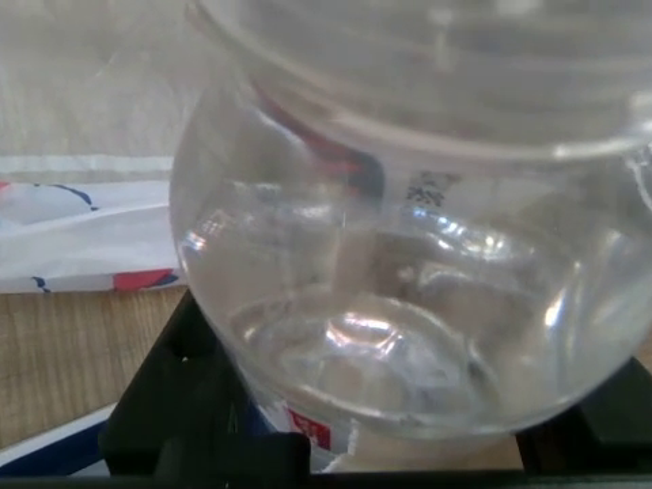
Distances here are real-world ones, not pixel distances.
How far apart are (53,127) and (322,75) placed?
14.8cm

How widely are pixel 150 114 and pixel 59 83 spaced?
5.0 centimetres

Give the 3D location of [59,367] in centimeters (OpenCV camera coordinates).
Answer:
(-11.7, 5.4, 19.1)

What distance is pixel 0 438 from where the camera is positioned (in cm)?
17.1

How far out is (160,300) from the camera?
22.8cm

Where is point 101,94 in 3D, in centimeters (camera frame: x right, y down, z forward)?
(-13.2, -8.8, 25.6)

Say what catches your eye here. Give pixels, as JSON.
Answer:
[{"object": "bottle", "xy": [435, 272]}]

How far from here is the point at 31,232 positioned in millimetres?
148

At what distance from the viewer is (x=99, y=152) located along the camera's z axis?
243 mm

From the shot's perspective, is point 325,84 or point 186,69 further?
point 186,69

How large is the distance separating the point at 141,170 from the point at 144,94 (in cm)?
5.4

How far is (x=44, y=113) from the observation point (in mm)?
232

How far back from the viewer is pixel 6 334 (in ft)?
0.605

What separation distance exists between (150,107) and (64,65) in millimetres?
49

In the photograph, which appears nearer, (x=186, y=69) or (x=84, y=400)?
(x=84, y=400)

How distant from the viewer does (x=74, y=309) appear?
203 mm

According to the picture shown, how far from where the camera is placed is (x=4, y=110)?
22.0cm
